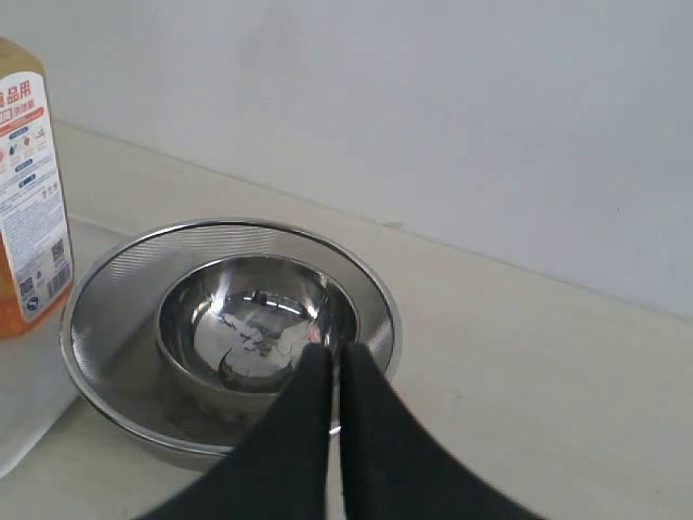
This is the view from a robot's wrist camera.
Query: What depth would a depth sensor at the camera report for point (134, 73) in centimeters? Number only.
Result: 62.3
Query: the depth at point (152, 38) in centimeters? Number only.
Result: 59.2
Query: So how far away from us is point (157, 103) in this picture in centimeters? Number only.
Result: 63.5
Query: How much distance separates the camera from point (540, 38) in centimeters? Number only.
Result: 47.3
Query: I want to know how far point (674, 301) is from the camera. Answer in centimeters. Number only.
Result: 57.2
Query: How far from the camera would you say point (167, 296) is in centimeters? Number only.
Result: 38.2
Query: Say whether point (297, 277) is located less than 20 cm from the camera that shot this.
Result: no
